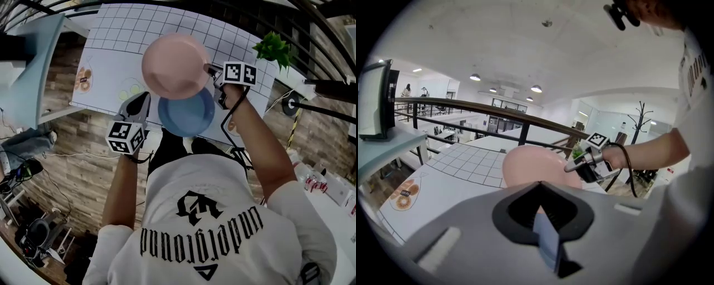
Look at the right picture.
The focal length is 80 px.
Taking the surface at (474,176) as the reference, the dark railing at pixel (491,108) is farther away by 30.6 centimetres.
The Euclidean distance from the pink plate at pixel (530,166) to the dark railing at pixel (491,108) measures 57.8 centimetres.
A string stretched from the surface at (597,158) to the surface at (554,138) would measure 230.9 centimetres.
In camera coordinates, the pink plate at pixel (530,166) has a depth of 28.1 centimetres.
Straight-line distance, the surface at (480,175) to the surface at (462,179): 7.9 centimetres.
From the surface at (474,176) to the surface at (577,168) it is 41.0 centimetres.
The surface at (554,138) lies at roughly 250.4 centimetres from the camera.
